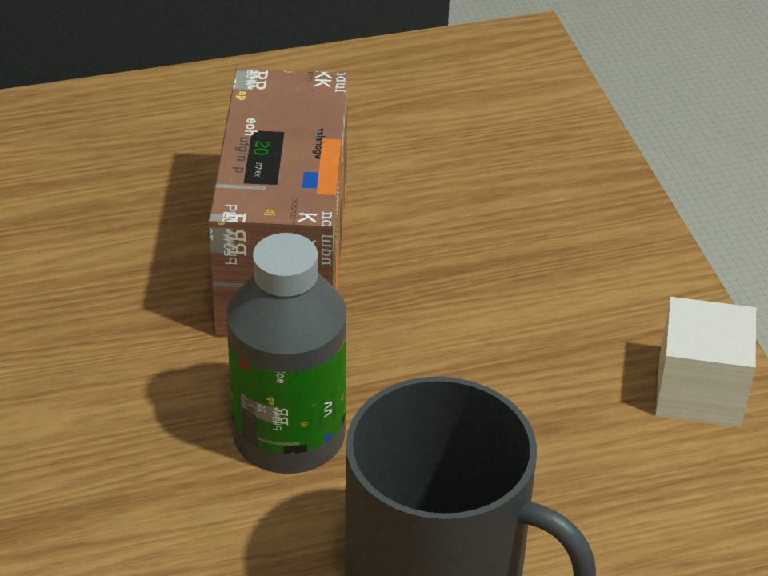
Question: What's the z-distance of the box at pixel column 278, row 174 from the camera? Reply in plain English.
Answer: The estimated depth of the box at pixel column 278, row 174 from the camera is 91.9 centimetres.

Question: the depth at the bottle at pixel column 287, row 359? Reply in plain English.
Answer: Seen from the camera, the bottle at pixel column 287, row 359 lies at a depth of 82.2 centimetres.

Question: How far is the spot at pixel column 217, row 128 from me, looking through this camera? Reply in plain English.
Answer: The distance from the camera to the spot at pixel column 217, row 128 is 108.2 centimetres.

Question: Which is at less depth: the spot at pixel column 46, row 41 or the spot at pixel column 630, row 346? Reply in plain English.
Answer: Out of the spot at pixel column 46, row 41 and the spot at pixel column 630, row 346, closest to the camera is the spot at pixel column 630, row 346.

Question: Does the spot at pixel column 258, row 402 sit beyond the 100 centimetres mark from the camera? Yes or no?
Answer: No

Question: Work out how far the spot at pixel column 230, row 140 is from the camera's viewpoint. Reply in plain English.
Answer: The camera sees the spot at pixel column 230, row 140 at a depth of 93.9 centimetres.

